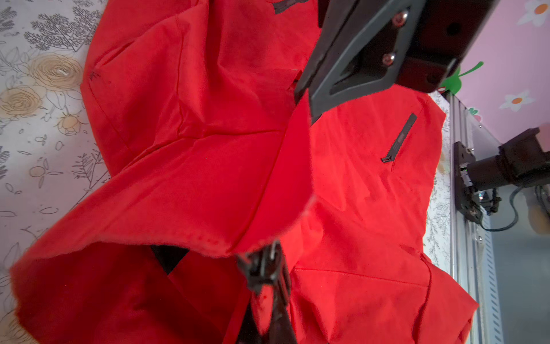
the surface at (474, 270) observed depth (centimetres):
34.3
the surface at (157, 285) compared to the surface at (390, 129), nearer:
surface at (157, 285)
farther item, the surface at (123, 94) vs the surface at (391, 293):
surface at (391, 293)
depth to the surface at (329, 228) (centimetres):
22.3
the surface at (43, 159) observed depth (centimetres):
16.1
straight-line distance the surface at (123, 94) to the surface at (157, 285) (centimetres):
15.1
